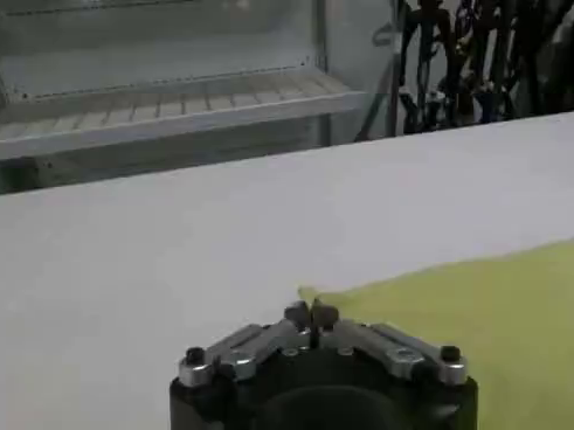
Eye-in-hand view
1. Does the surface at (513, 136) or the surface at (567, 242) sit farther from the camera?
the surface at (513, 136)
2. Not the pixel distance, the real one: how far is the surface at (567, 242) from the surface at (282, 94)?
77.9 cm
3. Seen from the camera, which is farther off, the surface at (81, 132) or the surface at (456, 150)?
the surface at (81, 132)
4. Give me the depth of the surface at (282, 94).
95.7 cm
